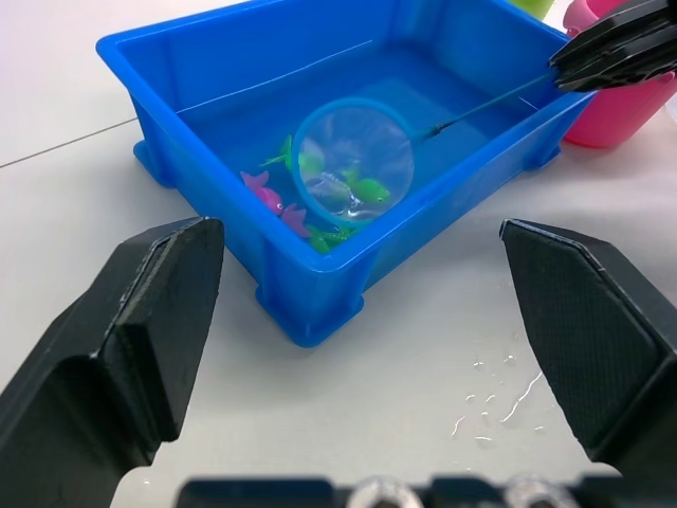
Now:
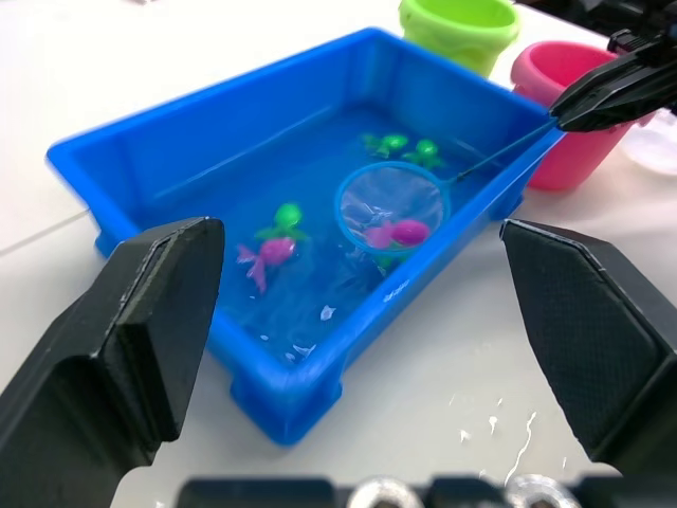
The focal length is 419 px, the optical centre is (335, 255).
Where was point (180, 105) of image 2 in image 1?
[226, 15]
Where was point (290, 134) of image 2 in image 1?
[330, 65]
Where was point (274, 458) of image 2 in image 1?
[296, 358]
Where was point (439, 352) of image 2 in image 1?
[460, 284]
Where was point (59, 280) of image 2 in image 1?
[100, 180]
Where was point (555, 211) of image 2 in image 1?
[593, 167]
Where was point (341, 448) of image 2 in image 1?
[358, 356]
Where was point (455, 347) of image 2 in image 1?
[476, 281]
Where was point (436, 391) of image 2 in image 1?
[453, 317]
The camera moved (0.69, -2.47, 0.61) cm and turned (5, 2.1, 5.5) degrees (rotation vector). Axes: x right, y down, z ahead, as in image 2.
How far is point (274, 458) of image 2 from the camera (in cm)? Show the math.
In image 1: (296, 358)
Lens distortion: small
Without the rotation = (296, 358) rotated by (-5, -2.1, -5.5) degrees = (291, 402)
Disparity in y = 402 - 458 = -56 px
Pixels from centre = 402 - 255 = 147 px
Depth = (focal length * move down - pixels from centre * move ahead) / disparity = (419 * (-2.47) - 147 * 0.61) / (-56) = (-1034.93 - 89.67) / (-56) = -1124.6 / (-56) = 20.1 cm
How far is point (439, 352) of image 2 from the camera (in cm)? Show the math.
In image 1: (460, 284)
Lens distortion: small
Without the rotation = (460, 284) rotated by (-5, -2.1, -5.5) degrees = (448, 309)
Disparity in y = 309 - 352 = -43 px
Pixels from centre = 309 - 255 = 54 px
Depth = (focal length * move down - pixels from centre * move ahead) / disparity = (419 * (-2.47) - 54 * 0.61) / (-43) = (-1034.93 - 32.94) / (-43) = -1067.87 / (-43) = 24.8 cm
